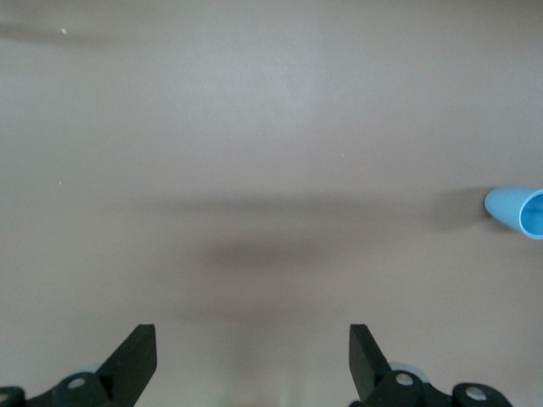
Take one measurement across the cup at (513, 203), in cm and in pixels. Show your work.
Real size ≈ 7.4 cm
Endpoints: (513, 186), (513, 228)
Apparent size = 228 − 186 = 42 px
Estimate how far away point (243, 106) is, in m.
0.56
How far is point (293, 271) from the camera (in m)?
0.63
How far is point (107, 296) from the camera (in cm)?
62.5
